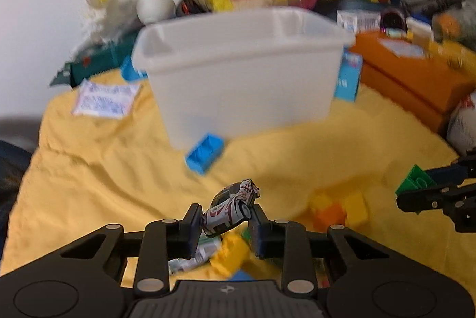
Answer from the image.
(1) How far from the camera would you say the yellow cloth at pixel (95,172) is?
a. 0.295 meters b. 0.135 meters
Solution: a. 0.295 meters
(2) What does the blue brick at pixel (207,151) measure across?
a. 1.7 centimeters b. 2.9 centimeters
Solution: b. 2.9 centimeters
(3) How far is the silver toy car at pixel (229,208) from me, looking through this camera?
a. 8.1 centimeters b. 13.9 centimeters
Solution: b. 13.9 centimeters
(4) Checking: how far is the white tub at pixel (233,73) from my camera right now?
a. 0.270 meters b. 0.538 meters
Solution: a. 0.270 meters
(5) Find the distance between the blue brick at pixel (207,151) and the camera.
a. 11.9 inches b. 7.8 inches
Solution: a. 11.9 inches
